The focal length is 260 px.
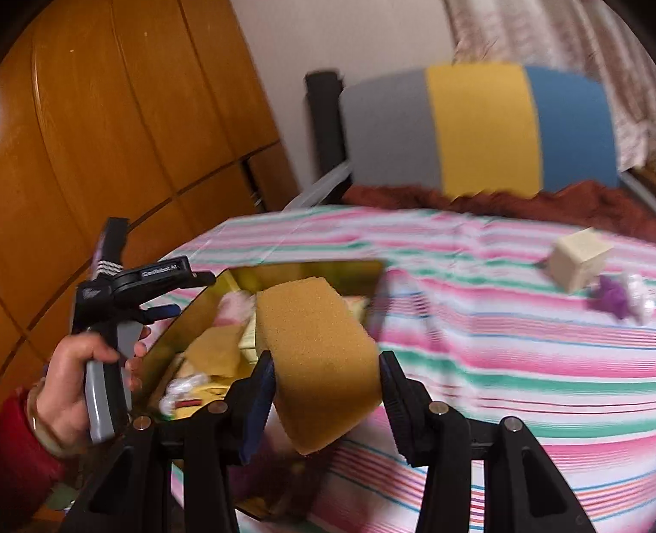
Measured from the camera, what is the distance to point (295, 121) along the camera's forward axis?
1317mm

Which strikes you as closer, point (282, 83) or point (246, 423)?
point (246, 423)

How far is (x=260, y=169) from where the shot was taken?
1.261m

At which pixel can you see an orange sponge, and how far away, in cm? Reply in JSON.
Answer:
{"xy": [315, 351], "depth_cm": 10.6}

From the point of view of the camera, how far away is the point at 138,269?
0.198 meters

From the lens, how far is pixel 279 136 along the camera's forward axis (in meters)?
1.390

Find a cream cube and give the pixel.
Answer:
[579, 259]

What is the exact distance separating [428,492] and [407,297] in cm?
26.6

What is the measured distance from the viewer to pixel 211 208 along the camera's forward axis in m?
1.042

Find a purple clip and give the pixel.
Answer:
(611, 296)

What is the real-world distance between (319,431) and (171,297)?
541 mm

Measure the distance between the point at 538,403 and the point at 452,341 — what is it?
10.9 centimetres

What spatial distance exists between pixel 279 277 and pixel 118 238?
0.753 feet

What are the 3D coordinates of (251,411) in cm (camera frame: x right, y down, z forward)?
(-2.4, 4.5, 7.1)

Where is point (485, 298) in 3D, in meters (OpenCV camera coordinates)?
(0.180, 0.034, 0.260)

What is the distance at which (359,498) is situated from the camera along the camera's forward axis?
13.3 cm

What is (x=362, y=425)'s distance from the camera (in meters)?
0.187

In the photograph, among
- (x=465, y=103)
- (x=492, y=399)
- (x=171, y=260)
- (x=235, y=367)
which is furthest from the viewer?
(x=465, y=103)

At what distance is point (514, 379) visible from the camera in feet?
0.564

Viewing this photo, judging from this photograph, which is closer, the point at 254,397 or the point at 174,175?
the point at 254,397
